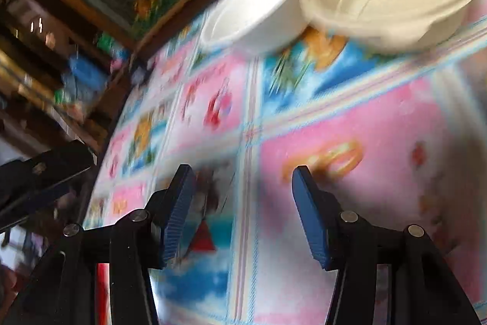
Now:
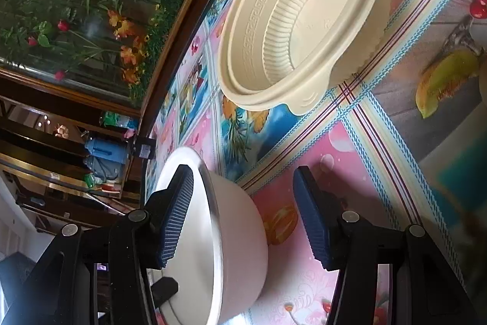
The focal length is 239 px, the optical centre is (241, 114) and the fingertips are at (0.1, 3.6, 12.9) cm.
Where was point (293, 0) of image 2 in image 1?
out of view
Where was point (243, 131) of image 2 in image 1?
[297, 68]
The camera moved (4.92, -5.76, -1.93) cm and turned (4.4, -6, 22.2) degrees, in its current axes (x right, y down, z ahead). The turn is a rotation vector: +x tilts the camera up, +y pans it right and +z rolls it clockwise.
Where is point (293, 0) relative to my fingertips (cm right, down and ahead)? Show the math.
In image 1: out of view, so can't triangulate
Estimated depth ~ 17.8 cm
Right of the camera ~ 4.2 cm
Down from the camera ~ -9.4 cm
Offset = (right, down, depth) - fingertips = (4.2, -9.4, 17.8) - (0.1, 3.6, 12.9) = (4.1, -13.0, 4.9) cm
Would the fingertips close on that exact spot? no
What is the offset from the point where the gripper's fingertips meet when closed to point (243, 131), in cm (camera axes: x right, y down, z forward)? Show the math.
In image 1: (297, 68)
Lens distortion: small
Without the rotation = (297, 68) rotated by (-4.4, 6, -22.2) degrees = (304, 63)
Parallax in y = 63 - 131 = -68 px
Pixels from centre = 63 - 114 = -51 px
Depth = (focal length * move down - pixels from centre * move ahead) / parallax = (239 * (-5.76) - (-51) * (-1.93)) / (-68) = (-1376.64 - 98.43) / (-68) = -1475.07 / (-68) = 21.7 cm
Right of the camera = (x - centre x) * depth / focal length = (243 - 241) * 21.7 / 239 = 0.2 cm
Down from the camera = (y - centre y) * depth / focal length = (131 - 114) * 21.7 / 239 = 1.5 cm
Offset = (right, down, depth) - fingertips = (0.2, 1.5, 21.7) - (0.1, 3.6, 12.9) = (0.1, -2.1, 8.8) cm
Would the fingertips close on that exact spot? no
